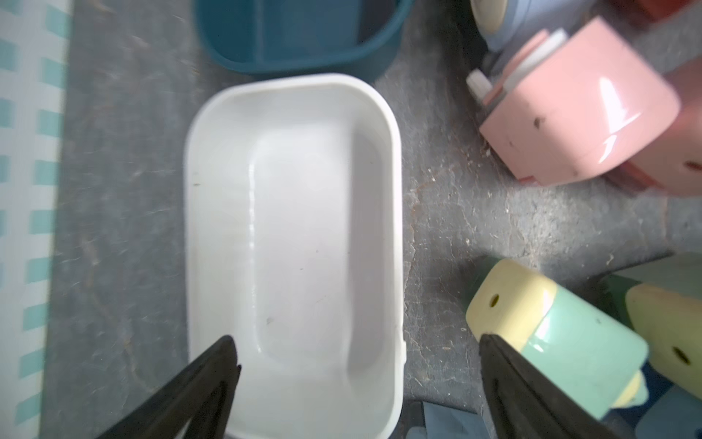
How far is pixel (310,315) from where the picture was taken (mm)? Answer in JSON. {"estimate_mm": 237}
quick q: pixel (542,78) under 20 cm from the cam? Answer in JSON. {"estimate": true}
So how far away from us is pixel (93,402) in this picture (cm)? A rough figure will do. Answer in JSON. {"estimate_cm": 30}
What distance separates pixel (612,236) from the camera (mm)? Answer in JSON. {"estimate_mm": 187}
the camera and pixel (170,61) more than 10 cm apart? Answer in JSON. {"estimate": true}
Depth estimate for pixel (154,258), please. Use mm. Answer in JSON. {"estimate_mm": 277}
